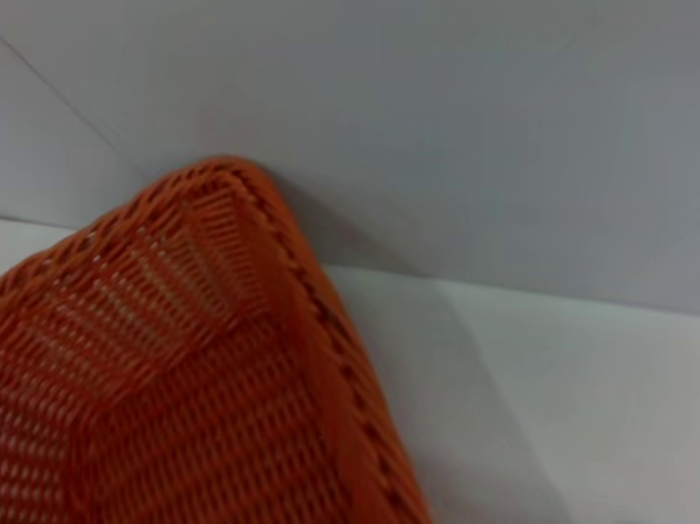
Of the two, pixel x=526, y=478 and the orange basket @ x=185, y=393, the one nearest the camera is pixel x=526, y=478.
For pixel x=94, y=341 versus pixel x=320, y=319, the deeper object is pixel x=94, y=341.
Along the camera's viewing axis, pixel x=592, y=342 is 40.0 cm out.
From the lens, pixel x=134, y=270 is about 42.2 cm away.
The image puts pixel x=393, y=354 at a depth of 43.6 cm.
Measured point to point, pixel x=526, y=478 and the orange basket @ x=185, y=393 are 19.6 cm apart.
